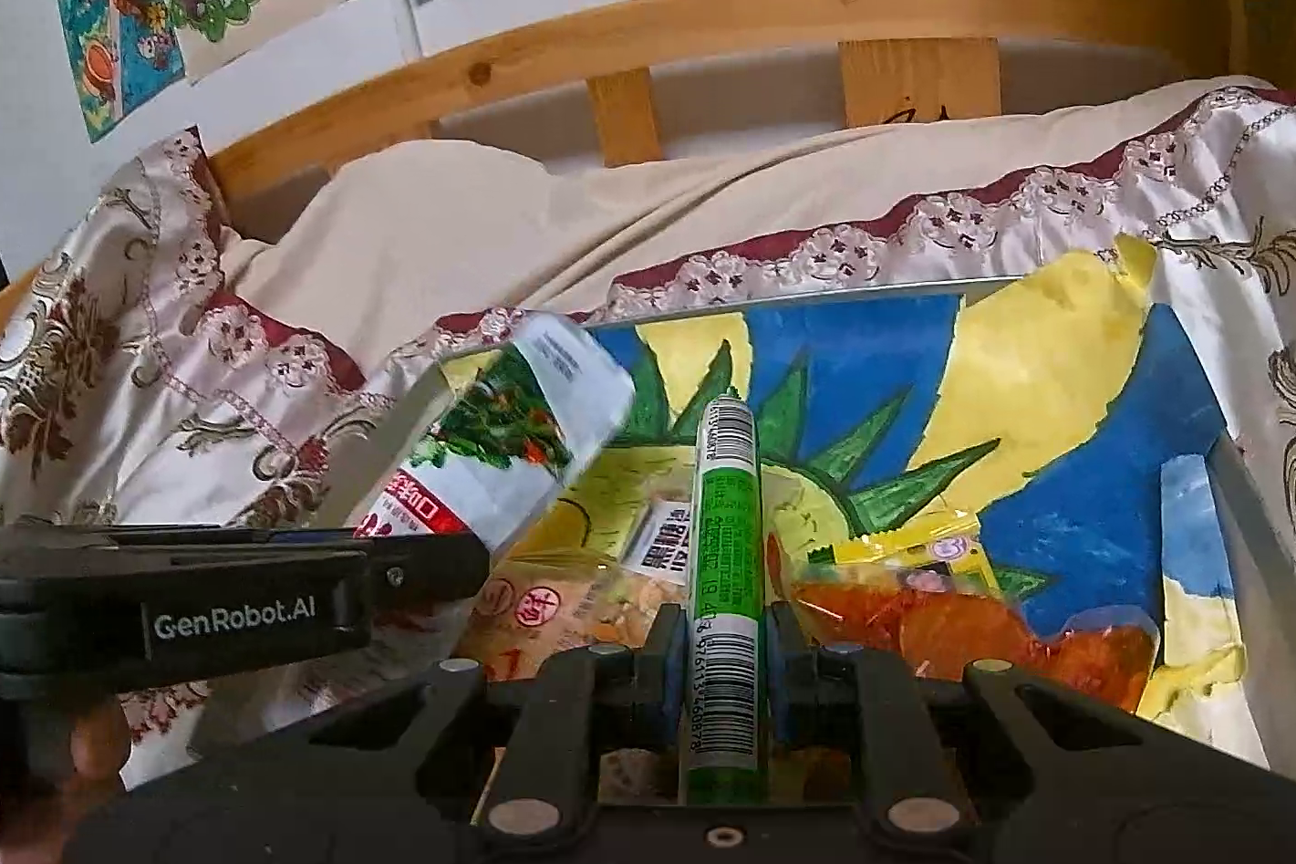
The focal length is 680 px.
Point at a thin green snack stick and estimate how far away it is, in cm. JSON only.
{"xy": [730, 503], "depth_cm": 16.0}
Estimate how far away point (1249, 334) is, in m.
0.23
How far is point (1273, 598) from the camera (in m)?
0.14
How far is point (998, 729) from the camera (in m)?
0.07
